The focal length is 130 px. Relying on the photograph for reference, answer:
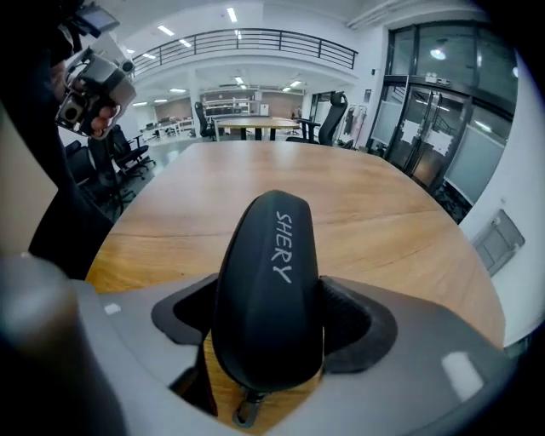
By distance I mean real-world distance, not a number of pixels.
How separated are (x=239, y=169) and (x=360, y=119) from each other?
455.3cm

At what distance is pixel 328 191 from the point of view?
22.0cm

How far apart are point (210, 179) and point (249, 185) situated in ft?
0.281

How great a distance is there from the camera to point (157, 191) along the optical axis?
208mm

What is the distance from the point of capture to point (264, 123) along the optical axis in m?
1.178

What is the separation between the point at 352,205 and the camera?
0.192m

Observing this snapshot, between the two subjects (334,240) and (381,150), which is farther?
(381,150)

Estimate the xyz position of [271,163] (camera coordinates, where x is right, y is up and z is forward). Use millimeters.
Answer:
(3, 125, 304)

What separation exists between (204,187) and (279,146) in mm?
323

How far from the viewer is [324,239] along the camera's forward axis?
0.141 m

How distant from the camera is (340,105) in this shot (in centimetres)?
103.3

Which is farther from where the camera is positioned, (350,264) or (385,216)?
(385,216)

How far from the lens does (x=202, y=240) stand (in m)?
0.135

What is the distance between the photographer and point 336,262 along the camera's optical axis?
12.0cm

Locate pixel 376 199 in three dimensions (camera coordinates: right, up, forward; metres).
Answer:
(0.214, 0.029, 0.214)

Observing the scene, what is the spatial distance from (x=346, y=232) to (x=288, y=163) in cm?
22.8

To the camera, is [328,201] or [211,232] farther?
[328,201]

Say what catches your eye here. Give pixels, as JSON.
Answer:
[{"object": "case", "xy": [268, 281]}]
